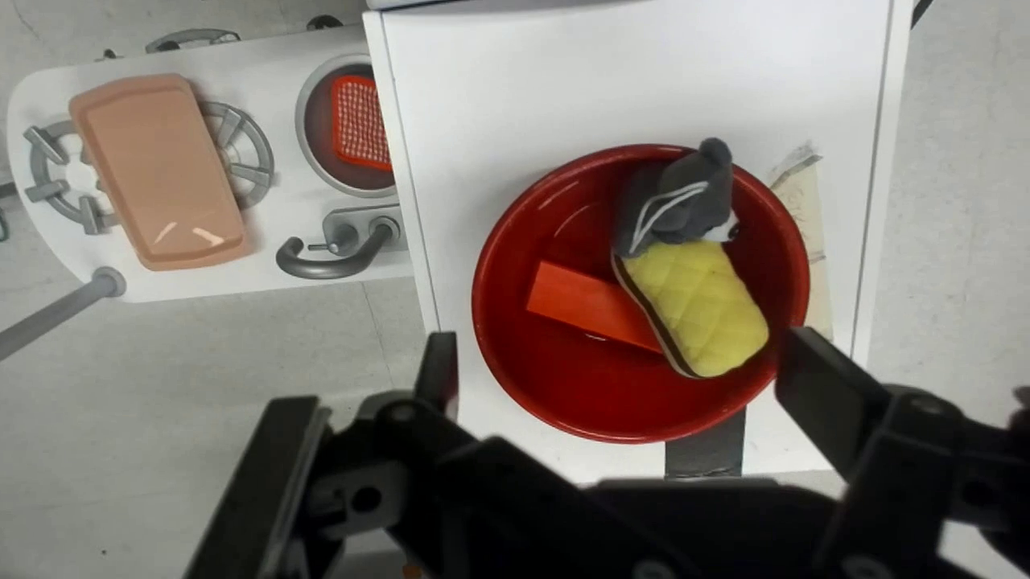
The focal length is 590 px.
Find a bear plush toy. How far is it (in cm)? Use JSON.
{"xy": [684, 198], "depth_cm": 23.6}
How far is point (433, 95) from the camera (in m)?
0.304
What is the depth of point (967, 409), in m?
1.377
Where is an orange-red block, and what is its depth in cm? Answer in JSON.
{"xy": [579, 302], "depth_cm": 31.9}
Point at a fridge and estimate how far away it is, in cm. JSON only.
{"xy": [499, 88], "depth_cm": 30.1}
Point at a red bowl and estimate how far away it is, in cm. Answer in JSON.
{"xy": [563, 386], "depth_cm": 33.3}
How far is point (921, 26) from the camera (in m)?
1.063
